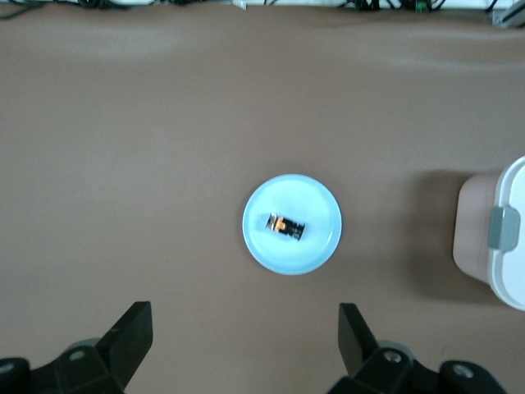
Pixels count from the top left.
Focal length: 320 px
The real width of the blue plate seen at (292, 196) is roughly 18 cm.
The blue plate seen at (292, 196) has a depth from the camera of 61 cm.
